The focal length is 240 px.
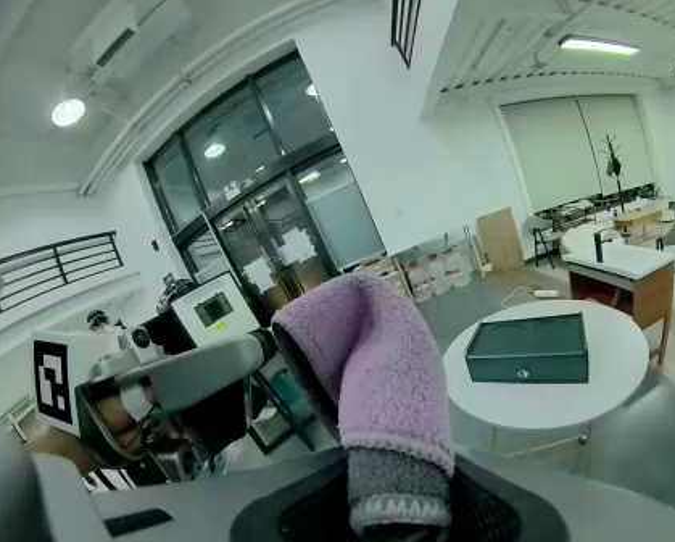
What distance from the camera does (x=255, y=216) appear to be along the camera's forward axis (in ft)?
14.21

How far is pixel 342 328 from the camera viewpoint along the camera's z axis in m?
0.10

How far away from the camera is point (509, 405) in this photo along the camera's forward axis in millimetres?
322

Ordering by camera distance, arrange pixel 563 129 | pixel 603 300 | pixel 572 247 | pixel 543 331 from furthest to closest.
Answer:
pixel 563 129 → pixel 572 247 → pixel 603 300 → pixel 543 331

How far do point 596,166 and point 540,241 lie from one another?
2.06 meters

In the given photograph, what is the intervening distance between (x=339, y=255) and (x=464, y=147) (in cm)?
255.8

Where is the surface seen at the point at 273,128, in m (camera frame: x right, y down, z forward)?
(-1.139, -2.381, 4.052)

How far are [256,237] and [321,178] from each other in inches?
57.78

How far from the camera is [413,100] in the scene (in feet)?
10.71

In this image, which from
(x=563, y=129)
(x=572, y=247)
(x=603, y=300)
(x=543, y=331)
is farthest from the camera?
(x=563, y=129)

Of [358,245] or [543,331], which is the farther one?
[358,245]

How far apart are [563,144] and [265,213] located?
5.17 meters

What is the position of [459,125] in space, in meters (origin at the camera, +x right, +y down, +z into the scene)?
(1.660, -2.264, 3.183)

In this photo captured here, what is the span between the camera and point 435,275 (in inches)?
119.50

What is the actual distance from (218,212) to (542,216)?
541.4cm

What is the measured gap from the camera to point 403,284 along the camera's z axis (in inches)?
120.71

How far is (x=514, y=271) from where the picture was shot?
2755 millimetres

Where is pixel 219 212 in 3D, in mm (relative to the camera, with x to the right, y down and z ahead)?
(-2070, -1061, 4364)

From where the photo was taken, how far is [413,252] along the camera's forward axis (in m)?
3.26

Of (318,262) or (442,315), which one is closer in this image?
(442,315)

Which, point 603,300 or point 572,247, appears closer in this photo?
point 603,300

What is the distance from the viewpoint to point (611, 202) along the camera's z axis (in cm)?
263.5

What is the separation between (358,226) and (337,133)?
1434 millimetres
